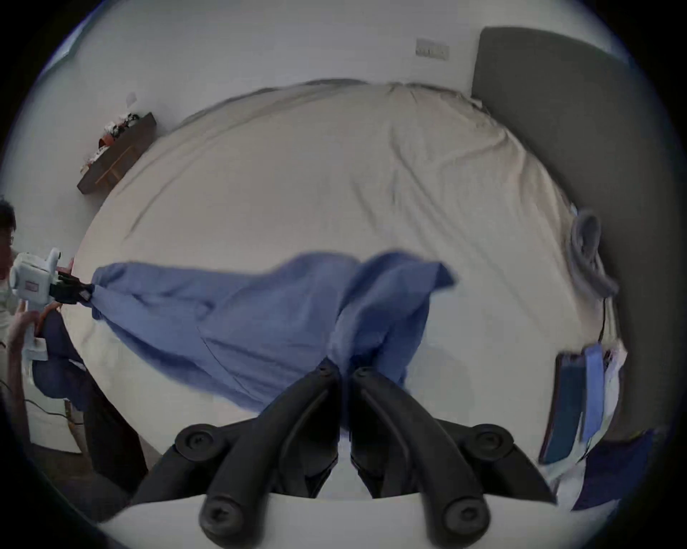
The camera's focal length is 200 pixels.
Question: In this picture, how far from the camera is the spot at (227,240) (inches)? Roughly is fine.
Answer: Depth: 11 inches.

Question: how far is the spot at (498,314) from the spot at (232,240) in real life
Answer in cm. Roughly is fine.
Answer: They're about 37 centimeters apart.

